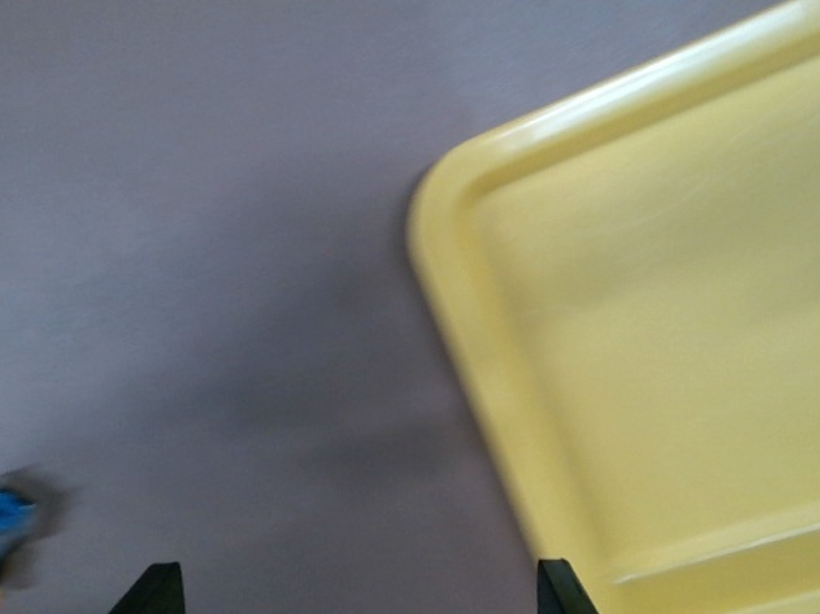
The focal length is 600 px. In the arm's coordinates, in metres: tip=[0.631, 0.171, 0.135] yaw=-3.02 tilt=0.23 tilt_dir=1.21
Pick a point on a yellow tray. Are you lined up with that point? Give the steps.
Yellow tray: at (653, 258)
Spot straight below the gripper: (406, 384)
Error right in the image ≈ 0.110 m
Error up in the image ≈ 0.063 m
Image right, in the arm's axes = (cos(yaw), sin(yaw)) = (cos(-3.02), sin(-3.02)) = (-0.993, -0.121)
Image up, in the arm's axes = (-sin(yaw), cos(yaw)) = (0.121, -0.993)
Move = error right · image right + error up · image up = 0.110 · (-0.993, -0.121) + 0.063 · (0.121, -0.993) = (-0.102, -0.076) m
New position = tip + move = (0.631, 0.171) + (-0.102, -0.076) = (0.529, 0.095) m
Distance to move = √((-0.102)² + (-0.076)²) = 0.127 m
Lined up (within 0.02 m)? 0.127 ≥ 0.02, so no
